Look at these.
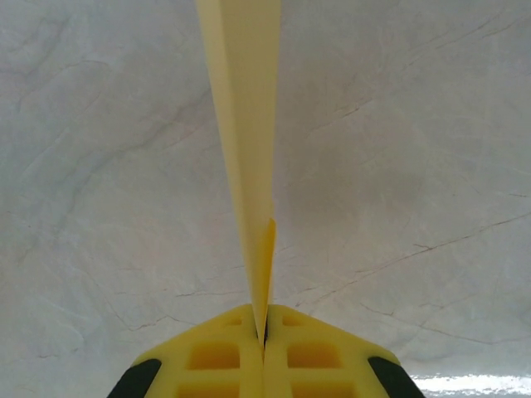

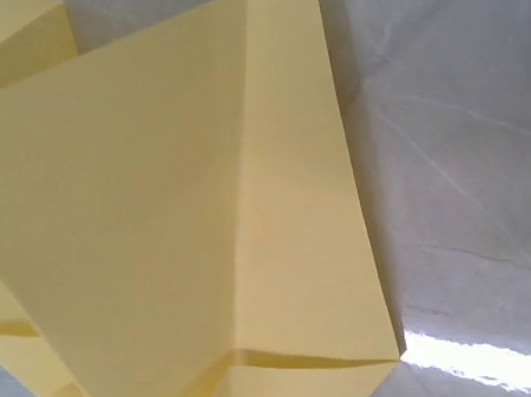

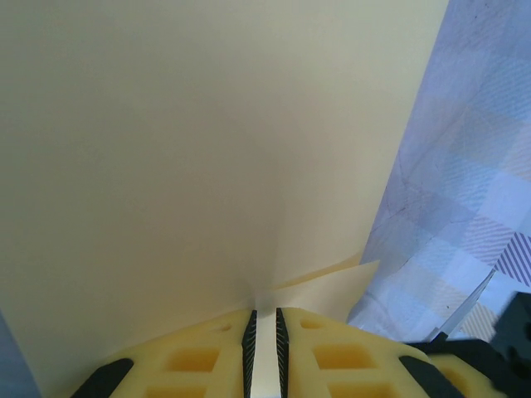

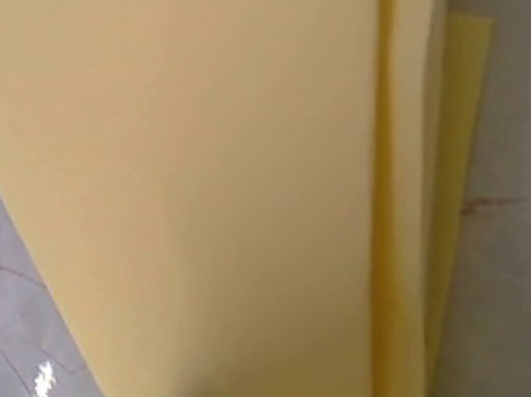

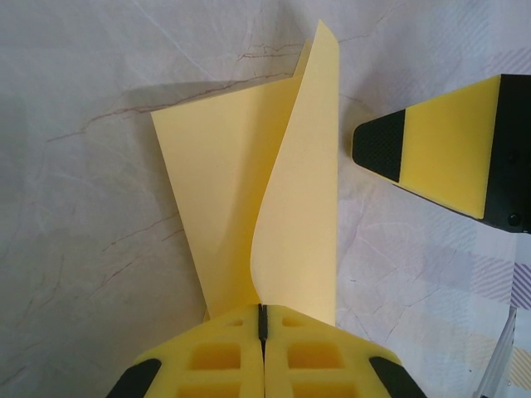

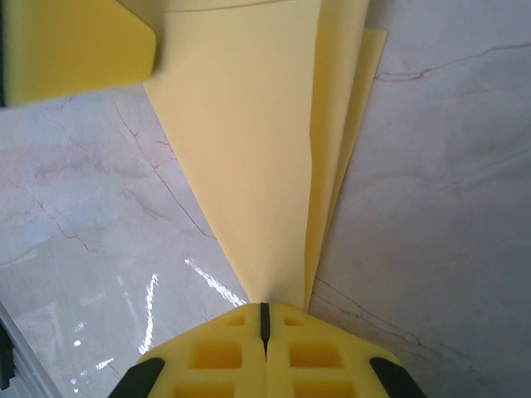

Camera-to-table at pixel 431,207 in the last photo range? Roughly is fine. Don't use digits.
Six centimetres
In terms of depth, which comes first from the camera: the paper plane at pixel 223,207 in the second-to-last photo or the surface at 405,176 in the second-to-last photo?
The paper plane at pixel 223,207 in the second-to-last photo
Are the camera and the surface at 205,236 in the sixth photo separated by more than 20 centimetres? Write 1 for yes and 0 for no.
0
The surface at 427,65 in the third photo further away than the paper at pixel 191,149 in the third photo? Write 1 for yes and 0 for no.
1
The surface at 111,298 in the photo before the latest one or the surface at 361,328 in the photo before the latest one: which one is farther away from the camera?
The surface at 361,328 in the photo before the latest one
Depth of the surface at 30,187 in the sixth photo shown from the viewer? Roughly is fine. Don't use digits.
Nineteen centimetres
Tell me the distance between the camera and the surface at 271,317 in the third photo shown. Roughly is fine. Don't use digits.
Ten centimetres
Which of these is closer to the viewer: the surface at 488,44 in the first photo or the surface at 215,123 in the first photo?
The surface at 488,44 in the first photo
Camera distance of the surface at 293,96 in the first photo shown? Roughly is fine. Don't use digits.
Eighteen centimetres
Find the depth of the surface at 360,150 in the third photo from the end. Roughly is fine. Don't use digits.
Seven centimetres
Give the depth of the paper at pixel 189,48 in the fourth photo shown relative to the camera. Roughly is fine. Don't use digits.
Eight centimetres
